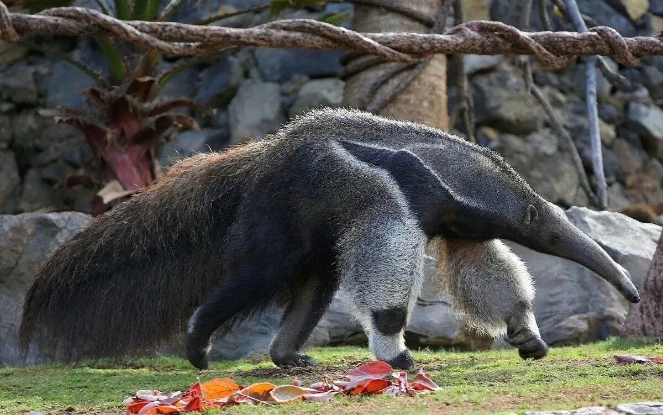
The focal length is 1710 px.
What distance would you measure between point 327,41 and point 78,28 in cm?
147

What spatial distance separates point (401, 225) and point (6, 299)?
455cm

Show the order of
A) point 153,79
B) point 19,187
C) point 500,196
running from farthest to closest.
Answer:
point 19,187 > point 153,79 > point 500,196

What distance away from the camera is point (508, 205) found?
35.4 feet

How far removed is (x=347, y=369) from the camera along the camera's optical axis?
34.1 feet

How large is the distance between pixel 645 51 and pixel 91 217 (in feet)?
18.7

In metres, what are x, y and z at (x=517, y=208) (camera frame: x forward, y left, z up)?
(10.86, -1.18, -0.01)

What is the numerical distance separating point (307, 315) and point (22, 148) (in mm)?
11517

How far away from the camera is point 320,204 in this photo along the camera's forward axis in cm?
1044

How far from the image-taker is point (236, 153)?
11578mm

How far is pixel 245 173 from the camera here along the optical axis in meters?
11.1

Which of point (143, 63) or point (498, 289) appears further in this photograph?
point (143, 63)

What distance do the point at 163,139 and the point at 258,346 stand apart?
5198 mm

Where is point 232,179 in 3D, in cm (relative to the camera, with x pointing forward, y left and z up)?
(1121, 65, 18)

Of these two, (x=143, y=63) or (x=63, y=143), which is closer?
(x=143, y=63)

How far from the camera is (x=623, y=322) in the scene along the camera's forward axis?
13.5 m

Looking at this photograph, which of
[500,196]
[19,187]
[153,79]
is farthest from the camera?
[19,187]

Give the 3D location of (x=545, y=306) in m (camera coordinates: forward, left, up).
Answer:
(14.58, -1.82, -0.84)

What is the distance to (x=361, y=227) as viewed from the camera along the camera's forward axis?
10.2 metres

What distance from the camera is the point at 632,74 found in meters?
25.4

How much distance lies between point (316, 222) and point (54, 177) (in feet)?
39.7

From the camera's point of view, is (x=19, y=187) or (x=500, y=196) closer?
(x=500, y=196)

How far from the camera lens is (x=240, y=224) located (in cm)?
1072
